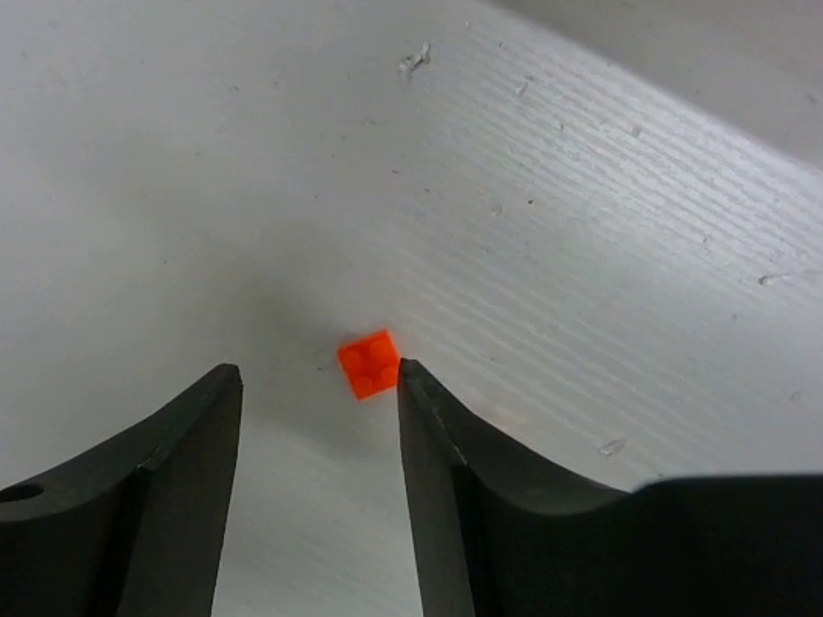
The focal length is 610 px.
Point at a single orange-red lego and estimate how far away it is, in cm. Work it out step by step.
Location: (368, 364)
Opposite edges: (361, 337), (381, 392)
Size in pixels = √((381 - 361)² + (392 - 337)²) = 59 px
True size ≈ 1.7 cm
Depth = focal length · true size / size in pixels = 610 · 1.7 / 59 = 17.6 cm
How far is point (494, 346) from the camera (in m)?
0.17
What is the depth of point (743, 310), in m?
0.16
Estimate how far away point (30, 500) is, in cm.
7.0
